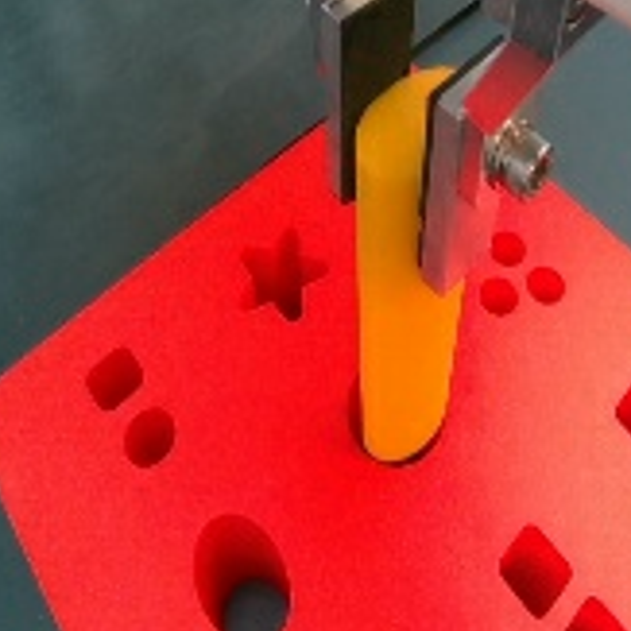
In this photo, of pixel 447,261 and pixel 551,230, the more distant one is pixel 551,230.
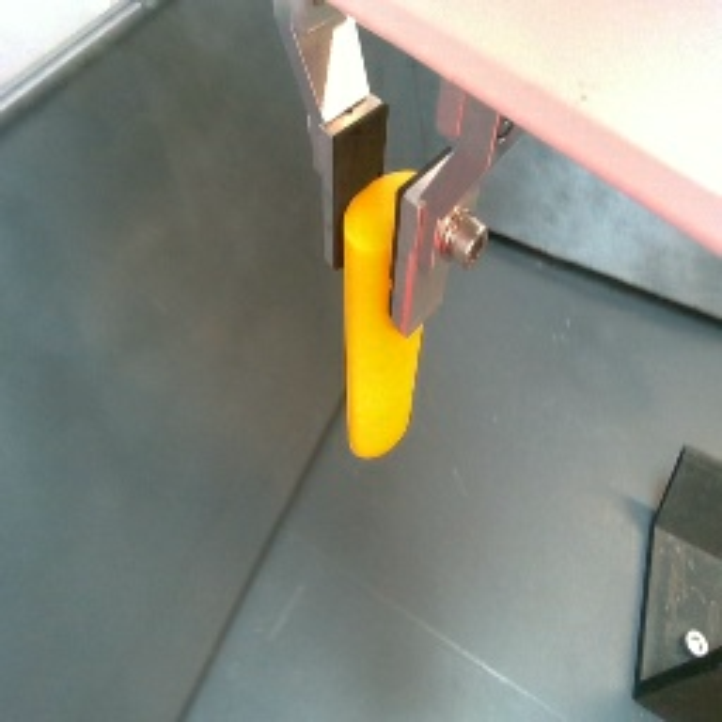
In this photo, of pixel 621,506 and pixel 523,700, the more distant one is pixel 621,506.
